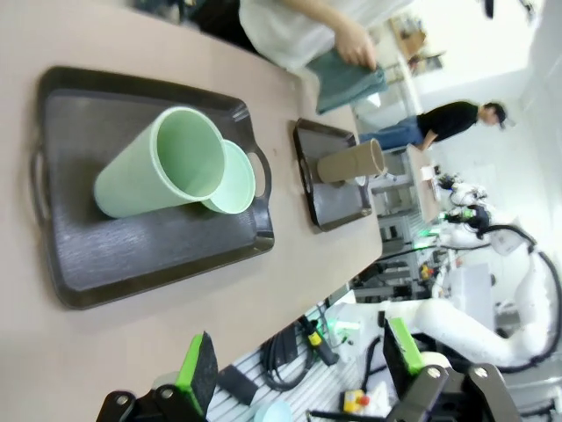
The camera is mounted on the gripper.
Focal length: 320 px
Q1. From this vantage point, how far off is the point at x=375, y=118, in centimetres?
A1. 373.3

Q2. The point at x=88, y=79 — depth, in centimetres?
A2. 33.1

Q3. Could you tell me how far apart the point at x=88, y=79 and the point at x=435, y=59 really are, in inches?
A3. 169.0

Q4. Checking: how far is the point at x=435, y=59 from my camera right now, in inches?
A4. 137.0

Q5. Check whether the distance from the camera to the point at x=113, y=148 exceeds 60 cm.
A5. no

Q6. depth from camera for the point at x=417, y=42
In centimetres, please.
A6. 358.5

